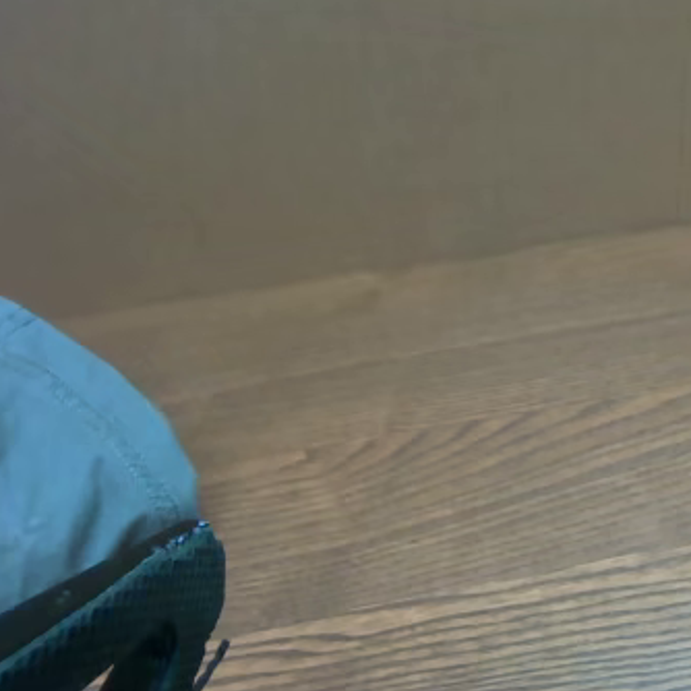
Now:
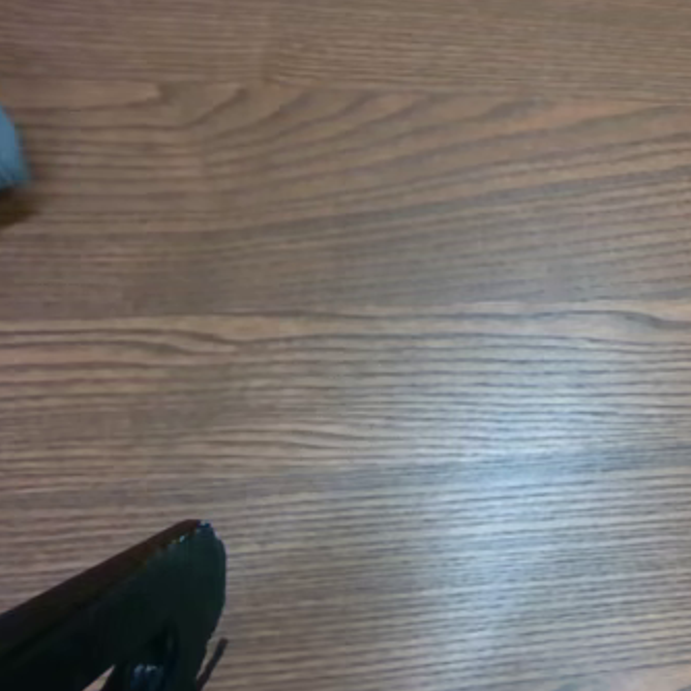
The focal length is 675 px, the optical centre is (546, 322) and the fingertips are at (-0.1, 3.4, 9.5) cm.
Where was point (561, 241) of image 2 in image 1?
[668, 495]
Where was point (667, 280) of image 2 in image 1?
out of view
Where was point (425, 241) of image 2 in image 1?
[536, 519]
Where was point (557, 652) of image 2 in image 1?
out of view
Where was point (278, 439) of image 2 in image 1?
out of view
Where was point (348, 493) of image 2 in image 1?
out of view
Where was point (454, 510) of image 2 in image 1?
out of view
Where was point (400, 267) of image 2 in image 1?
[515, 545]
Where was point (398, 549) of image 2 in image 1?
out of view
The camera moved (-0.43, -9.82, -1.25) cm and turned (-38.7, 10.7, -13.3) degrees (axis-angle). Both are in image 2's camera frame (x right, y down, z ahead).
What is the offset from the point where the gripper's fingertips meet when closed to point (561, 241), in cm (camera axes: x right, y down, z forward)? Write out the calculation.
Match in image 1: (668, 495)
Lens distortion: small
Without the rotation = (668, 495) rotated by (38.7, -10.7, 13.3) degrees = (552, 31)
Shift in y = 31 - 241 = -210 px
Pixels from centre = 31 - 322 = -291 px
Depth = (focal length · move down - pixels from centre · move ahead) / shift = (675 · (-9.82) - (-291) · (-1.25)) / (-210) = (-6628.5 - 363.75) / (-210) = -6992.25 / (-210) = 33.3 cm
Right of the camera = (x - centre x) · depth / focal length = (561 - 546) · 33.3 / 675 = 0.7 cm
Down from the camera = (y - centre y) · depth / focal length = (241 - 322) · 33.3 / 675 = -4.0 cm
Offset = (right, down, depth) - fingertips = (0.7, -4.0, 33.3) - (-0.1, 3.4, 9.5) = (0.8, -7.4, 23.8) cm
If I closed now, would that point be between the fingertips? no
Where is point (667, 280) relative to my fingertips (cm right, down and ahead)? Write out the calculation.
Match in image 1: out of view, so can't triangulate
Depth ≈ 33.9 cm
Right of the camera = (x - centre x) · depth / focal length = (667 - 546) · 33.9 / 675 = 6.1 cm
Down from the camera = (y - centre y) · depth / focal length = (280 - 322) · 33.9 / 675 = -2.1 cm
Offset = (right, down, depth) - fingertips = (6.1, -2.1, 33.9) - (-0.1, 3.4, 9.5) = (6.2, -5.5, 24.4) cm
If I closed now, would that point be between the fingertips? no
